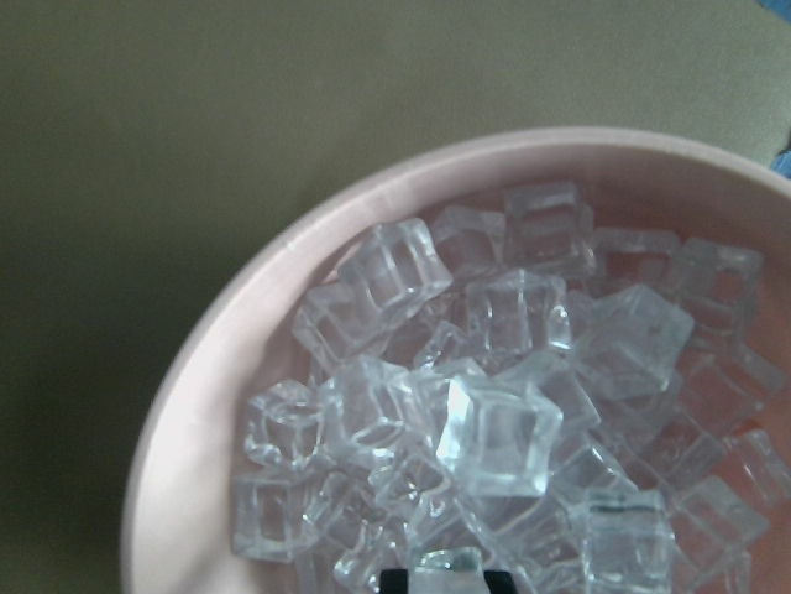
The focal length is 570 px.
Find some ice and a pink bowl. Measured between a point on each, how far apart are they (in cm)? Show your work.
Ice: at (548, 217), depth ≈ 15.6 cm
Pink bowl: at (640, 178), depth ≈ 13.7 cm
Offset in the image plane ≈ 1.8 cm
Depth offset = 15.6 − 13.7 = 1.9 cm
Total distance = √(offset in the image plane² + depth offset²) = √(1.8² + 1.9²) = 2.6 cm
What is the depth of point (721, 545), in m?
0.17
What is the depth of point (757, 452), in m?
0.18
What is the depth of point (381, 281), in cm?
16.1
